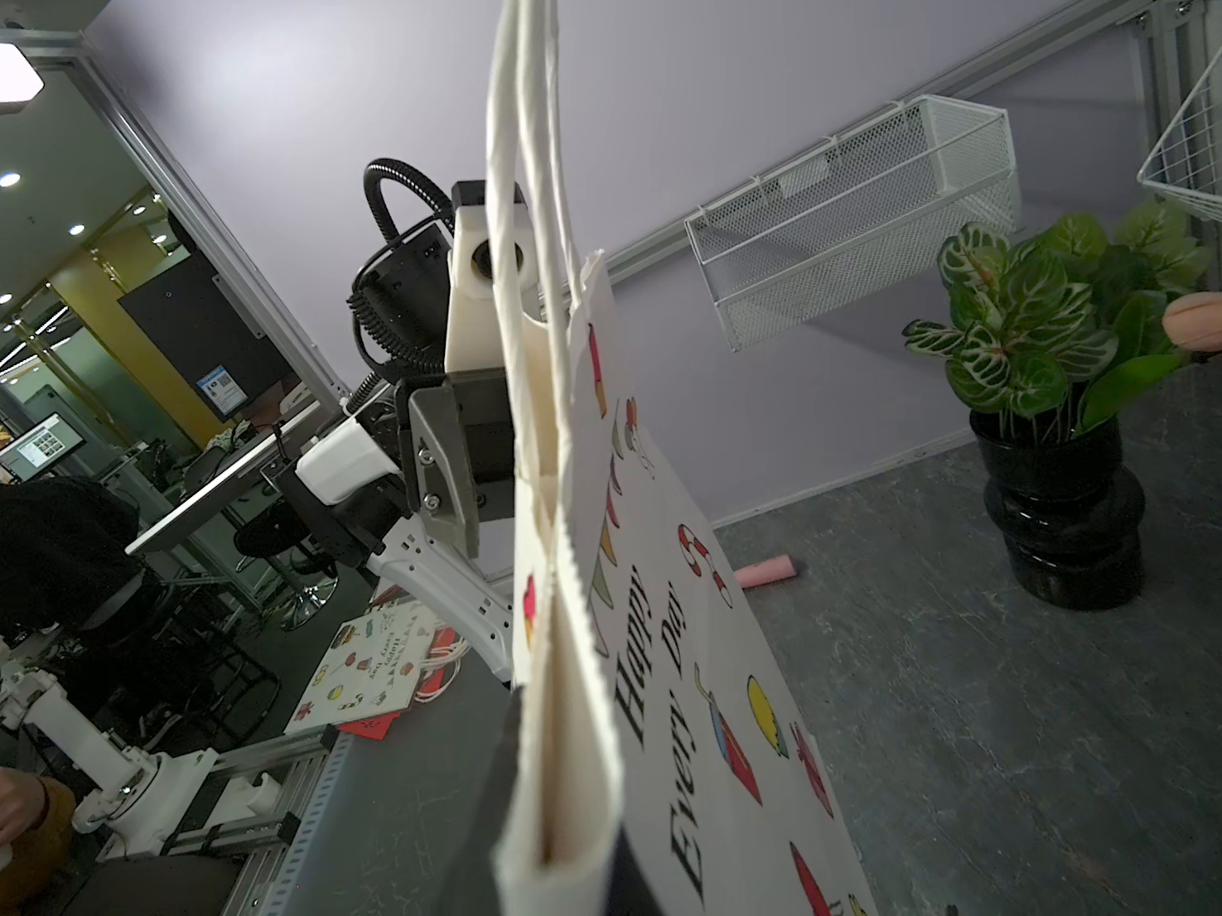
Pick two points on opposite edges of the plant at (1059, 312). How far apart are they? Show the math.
Physical size ≈ 15.2 cm
Opposite edges: (1049, 228), (1074, 436)
Apparent size = √((1074 − 1049)² + (436 − 228)²) = 209 px
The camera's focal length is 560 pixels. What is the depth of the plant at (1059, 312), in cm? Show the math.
Distance = focal length × physical size / apparent size = 560 × 15.2 / 209 = 40.7 cm
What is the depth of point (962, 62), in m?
0.563
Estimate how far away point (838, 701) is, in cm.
54.1
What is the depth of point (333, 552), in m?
0.584
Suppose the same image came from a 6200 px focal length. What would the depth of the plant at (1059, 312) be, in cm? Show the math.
Distance = focal length × physical size / apparent size = 6200 × 15.2 / 209 = 450.9 cm
